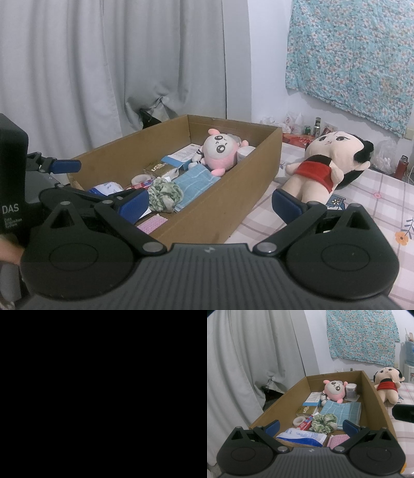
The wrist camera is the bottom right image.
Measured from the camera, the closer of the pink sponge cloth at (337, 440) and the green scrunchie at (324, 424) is the pink sponge cloth.
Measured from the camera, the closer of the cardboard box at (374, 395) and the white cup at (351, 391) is the cardboard box.
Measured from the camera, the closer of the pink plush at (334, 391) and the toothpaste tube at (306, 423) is the toothpaste tube.
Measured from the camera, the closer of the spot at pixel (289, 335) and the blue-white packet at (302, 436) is the blue-white packet at (302, 436).
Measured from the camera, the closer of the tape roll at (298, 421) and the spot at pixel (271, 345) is the tape roll at (298, 421).
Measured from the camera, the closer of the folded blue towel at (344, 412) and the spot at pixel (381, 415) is the spot at pixel (381, 415).
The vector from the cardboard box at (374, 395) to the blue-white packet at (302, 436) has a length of 0.211 m.
